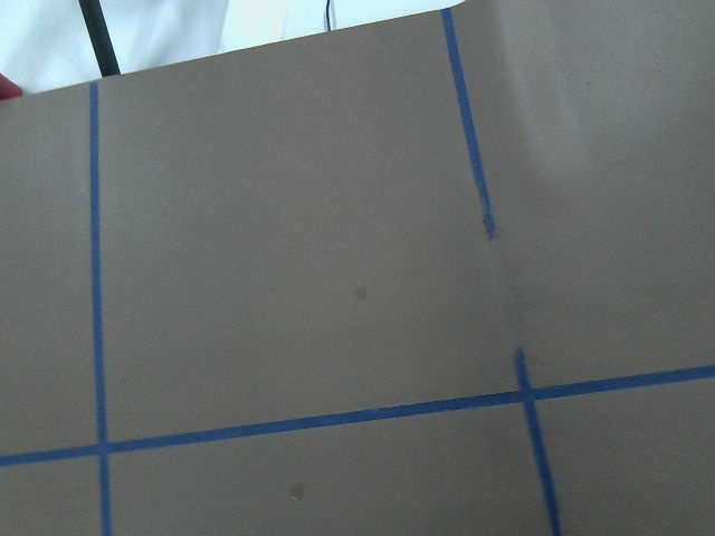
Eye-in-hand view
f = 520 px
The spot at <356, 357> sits 48.2cm from the camera.
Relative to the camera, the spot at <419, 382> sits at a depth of 46.9cm.
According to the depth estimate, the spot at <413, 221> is 50.1cm from the camera.
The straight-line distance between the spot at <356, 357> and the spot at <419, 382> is 6.1cm.
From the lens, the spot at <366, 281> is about 49.6cm away.
